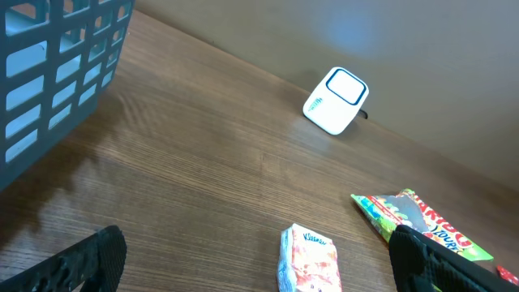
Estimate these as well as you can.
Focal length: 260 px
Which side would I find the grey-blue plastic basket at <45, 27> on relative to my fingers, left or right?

left

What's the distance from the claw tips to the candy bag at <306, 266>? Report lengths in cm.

16.6 cm

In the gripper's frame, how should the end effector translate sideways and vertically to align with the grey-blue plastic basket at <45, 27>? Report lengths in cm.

10.9 cm to the left; 6.8 cm up

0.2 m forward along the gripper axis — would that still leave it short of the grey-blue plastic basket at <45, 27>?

no

